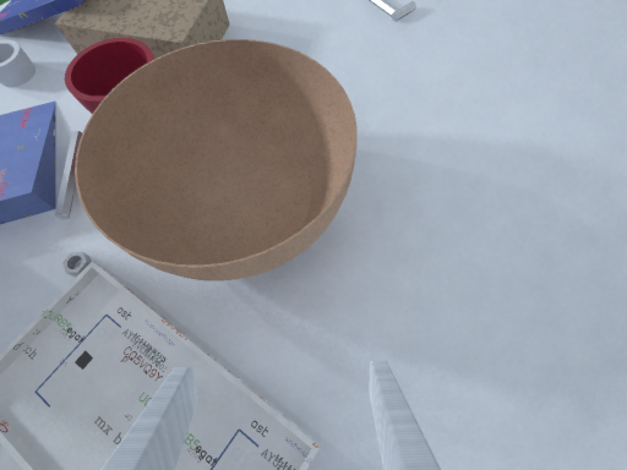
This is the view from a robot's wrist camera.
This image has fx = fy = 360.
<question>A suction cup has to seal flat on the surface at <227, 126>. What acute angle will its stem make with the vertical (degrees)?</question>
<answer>49</answer>
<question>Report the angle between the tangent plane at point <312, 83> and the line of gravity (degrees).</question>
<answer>6</answer>
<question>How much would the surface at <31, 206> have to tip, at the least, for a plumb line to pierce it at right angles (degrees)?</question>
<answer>90</answer>
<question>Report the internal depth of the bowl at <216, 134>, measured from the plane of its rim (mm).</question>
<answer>60</answer>
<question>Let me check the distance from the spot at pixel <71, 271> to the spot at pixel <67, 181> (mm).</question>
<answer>66</answer>
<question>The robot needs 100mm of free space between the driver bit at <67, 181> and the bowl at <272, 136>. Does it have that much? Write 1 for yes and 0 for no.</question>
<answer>0</answer>
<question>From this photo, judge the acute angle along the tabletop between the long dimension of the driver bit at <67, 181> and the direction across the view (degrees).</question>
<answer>83</answer>
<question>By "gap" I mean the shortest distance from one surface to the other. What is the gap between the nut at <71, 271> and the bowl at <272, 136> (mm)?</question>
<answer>43</answer>
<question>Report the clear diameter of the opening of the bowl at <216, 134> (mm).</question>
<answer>137</answer>
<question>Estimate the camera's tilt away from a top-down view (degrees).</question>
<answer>25</answer>
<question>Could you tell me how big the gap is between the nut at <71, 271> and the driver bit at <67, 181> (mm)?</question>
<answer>30</answer>
